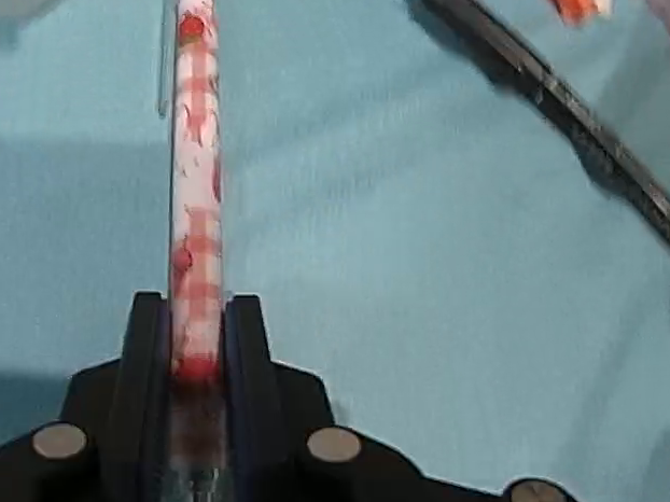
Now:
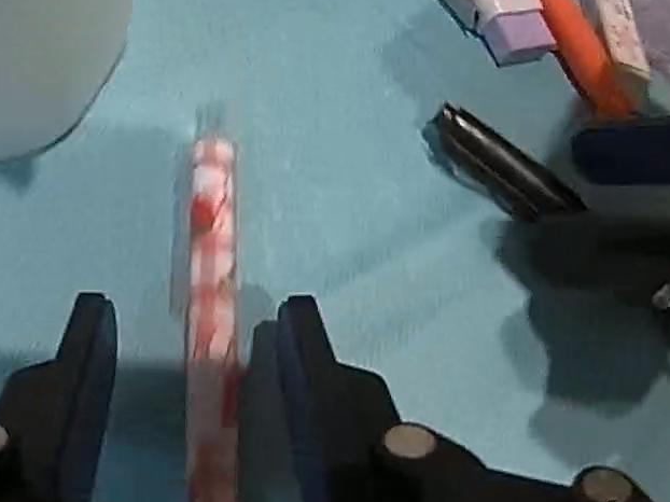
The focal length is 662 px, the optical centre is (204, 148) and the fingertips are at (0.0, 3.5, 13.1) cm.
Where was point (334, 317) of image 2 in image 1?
[305, 166]
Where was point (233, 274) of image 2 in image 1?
[218, 86]
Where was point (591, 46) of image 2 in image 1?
out of view
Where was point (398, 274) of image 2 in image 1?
[366, 129]
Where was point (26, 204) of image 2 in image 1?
[12, 64]
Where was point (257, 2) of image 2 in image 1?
out of view
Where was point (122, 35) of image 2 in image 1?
out of view
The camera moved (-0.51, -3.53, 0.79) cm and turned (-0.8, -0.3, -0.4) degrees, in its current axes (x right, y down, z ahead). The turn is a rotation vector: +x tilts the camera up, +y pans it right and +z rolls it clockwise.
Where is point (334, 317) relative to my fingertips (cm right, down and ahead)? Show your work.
Match in image 1: (305, 166)
Lens distortion: small
With the camera's turn undone = (305, 166) rotated by (0.8, 0.3, 0.4) degrees = (308, 157)
Parallax in y = 157 - 317 = -160 px
Pixels from centre = 157 - 148 = 9 px
Depth = (focal length * move down - pixels from centre * move ahead) / parallax = (662 * (-3.53) - 9 * 0.79) / (-160) = (-2336.86 - 7.11) / (-160) = -2343.97 / (-160) = 14.6 cm
Right of the camera: about 3.0 cm
Down from the camera: about 3.9 cm
Offset = (right, down, depth) - fingertips = (3.0, 3.9, 14.6) - (0.0, 3.5, 13.1) = (3.0, 0.4, 1.5) cm
Between the fingers? maybe
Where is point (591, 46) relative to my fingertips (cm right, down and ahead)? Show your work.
Match in image 1: out of view, so can't triangulate
Depth by eye: about 18.3 cm
Right of the camera: about 12.3 cm
Down from the camera: about -3.2 cm
Offset = (right, down, depth) - fingertips = (12.3, -3.2, 18.3) - (0.0, 3.5, 13.1) = (12.3, -6.7, 5.2) cm
Between the fingers? no
